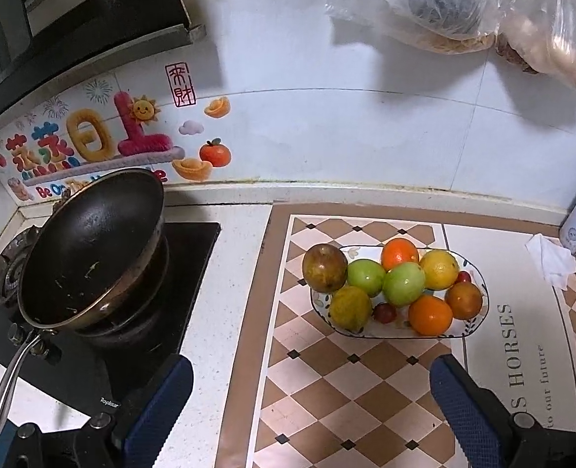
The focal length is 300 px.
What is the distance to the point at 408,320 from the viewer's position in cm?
39.2

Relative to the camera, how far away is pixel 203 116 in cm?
48.0

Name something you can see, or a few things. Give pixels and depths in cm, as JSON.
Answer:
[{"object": "yellow lemon", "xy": [440, 269], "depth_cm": 38.5}, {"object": "oval white plate", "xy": [476, 324], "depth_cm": 35.5}, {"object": "dark wok", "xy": [93, 250], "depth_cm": 48.1}]

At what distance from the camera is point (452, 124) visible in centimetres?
41.5

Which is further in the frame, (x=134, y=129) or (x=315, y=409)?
(x=134, y=129)

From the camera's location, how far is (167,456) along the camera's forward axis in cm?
30.0

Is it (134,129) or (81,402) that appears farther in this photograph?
(134,129)

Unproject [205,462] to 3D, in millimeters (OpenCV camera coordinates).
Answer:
(-113, 287, 295)

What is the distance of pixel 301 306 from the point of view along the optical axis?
440 mm

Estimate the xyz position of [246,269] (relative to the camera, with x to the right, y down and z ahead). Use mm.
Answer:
(-69, 58, 497)

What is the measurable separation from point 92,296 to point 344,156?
493mm

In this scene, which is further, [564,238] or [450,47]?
[564,238]

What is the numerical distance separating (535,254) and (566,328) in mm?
163

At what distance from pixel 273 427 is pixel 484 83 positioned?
573 mm

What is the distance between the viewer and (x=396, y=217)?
1.777 feet

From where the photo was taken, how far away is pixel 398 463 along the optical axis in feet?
0.888

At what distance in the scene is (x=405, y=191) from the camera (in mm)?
528

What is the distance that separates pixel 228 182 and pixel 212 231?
0.340 ft
